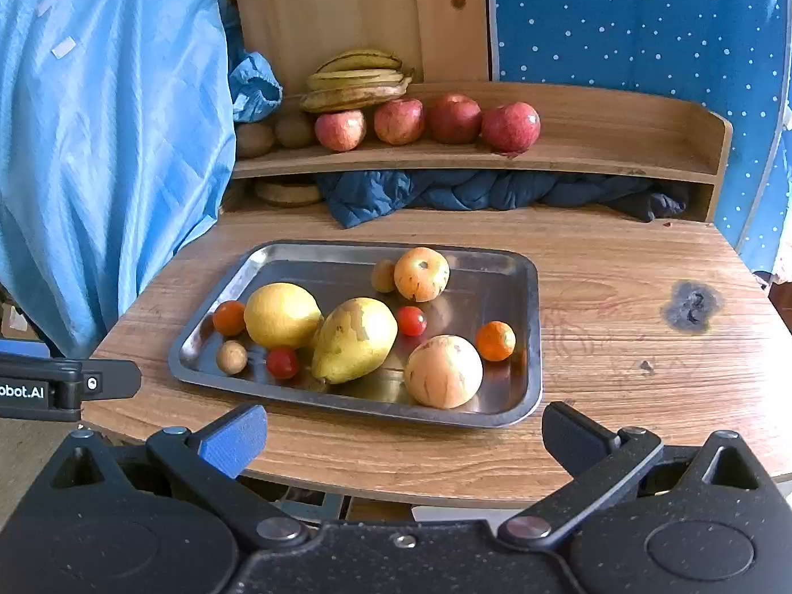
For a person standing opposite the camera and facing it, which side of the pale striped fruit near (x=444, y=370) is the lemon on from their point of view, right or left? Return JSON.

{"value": "right"}

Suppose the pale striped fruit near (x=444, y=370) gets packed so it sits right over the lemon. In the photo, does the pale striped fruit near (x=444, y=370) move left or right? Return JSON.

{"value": "left"}

